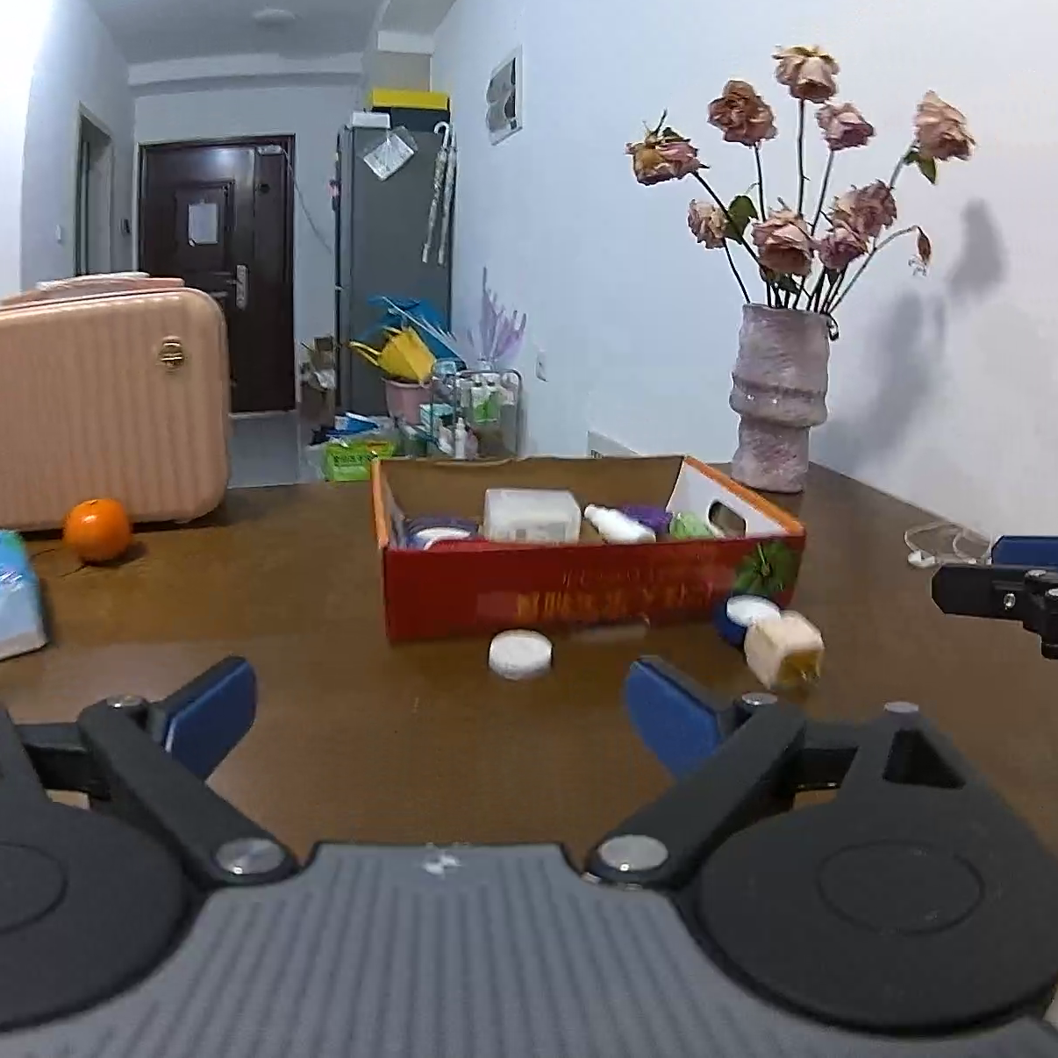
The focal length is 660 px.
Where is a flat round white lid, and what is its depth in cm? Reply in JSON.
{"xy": [518, 653], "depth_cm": 42.0}
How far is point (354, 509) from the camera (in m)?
0.71
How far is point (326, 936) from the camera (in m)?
0.05
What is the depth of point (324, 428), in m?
3.71
